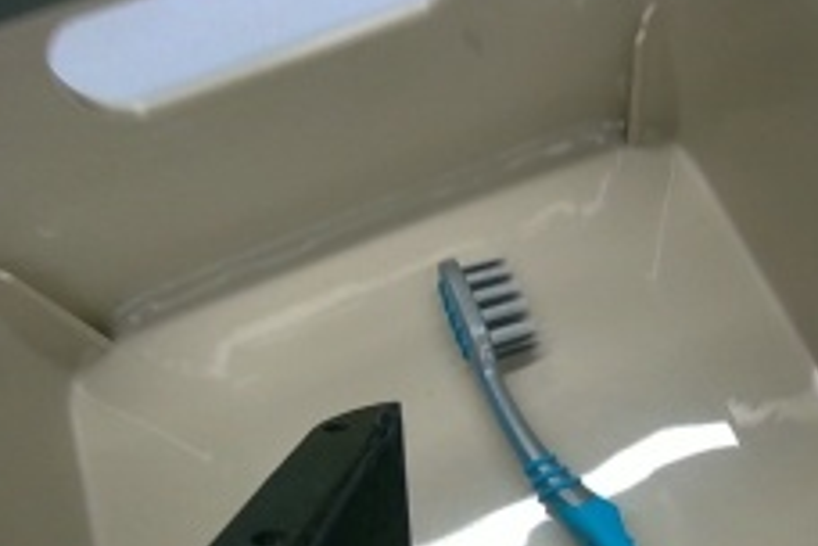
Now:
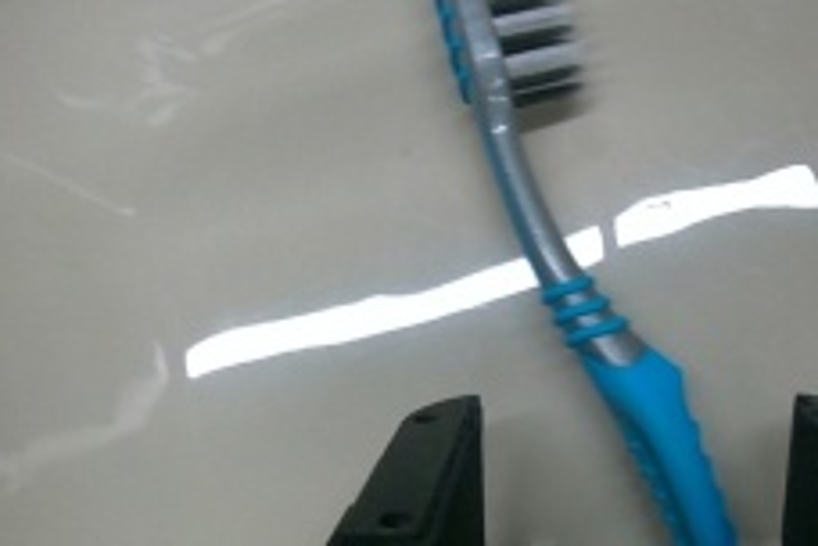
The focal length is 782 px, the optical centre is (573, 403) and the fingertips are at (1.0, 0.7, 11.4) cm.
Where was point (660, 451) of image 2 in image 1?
out of view
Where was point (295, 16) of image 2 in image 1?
[350, 317]
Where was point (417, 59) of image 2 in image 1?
[433, 338]
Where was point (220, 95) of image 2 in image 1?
[293, 368]
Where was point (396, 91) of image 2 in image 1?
[419, 358]
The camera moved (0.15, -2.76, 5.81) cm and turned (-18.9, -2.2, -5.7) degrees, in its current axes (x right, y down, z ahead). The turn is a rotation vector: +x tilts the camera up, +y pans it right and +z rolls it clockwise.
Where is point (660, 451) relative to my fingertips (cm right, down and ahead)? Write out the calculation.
Match in image 1: out of view, so can't triangulate
Estimated depth ≈ 10.6 cm
Right of the camera = (x - centre x) * depth / focal length = (660 - 573) * 10.6 / 782 = 1.2 cm
Down from the camera = (y - centre y) * depth / focal length = (451 - 403) * 10.6 / 782 = 0.7 cm
From the fingertips = (right, down, depth) - fingertips = (1.2, 0.7, 10.6) - (1.0, 0.7, 11.4) = (0.2, 0.0, -0.8) cm
Would closing now pinch that exact spot? yes
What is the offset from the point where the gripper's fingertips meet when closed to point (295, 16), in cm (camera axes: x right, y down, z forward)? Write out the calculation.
Match in image 1: (350, 317)
Lens distortion: small
With the camera's turn undone = (350, 317) rotated by (18.9, 2.2, 5.7) degrees = (385, 15)
Disparity in x = 385 - 295 = 90 px
Pixels from centre = 385 - 573 = -188 px
Depth = (focal length * move right - pixels from centre * move ahead) / disparity = (782 * 0.15 - (-188) * 5.81) / 90 = (117.3 - (-1092.28)) / 90 = 1209.58 / 90 = 13.4 cm
Right of the camera = (x - centre x) * depth / focal length = (295 - 573) * 13.4 / 782 = -4.8 cm
Down from the camera = (y - centre y) * depth / focal length = (16 - 403) * 13.4 / 782 = -6.6 cm
From the fingertips = (right, down, depth) - fingertips = (-4.8, -6.6, 13.4) - (1.0, 0.7, 11.4) = (-5.8, -7.3, 2.0) cm
Would closing now pinch that exact spot? no
